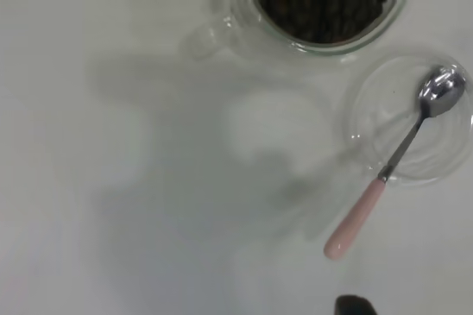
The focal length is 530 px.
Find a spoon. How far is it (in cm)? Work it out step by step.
Position in the image: (442, 90)
Edges: (324, 247), (457, 69)
Apparent size = sqrt((457 - 324)^2 + (247 - 69)^2) = 222 px
Physical size: about 14.6 cm
Depth = focal length * physical size / apparent size = 530 * 14.6 / 222 = 34.9 cm
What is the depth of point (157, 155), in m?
0.347
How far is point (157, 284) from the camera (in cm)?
36.6
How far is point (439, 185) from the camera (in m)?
0.367
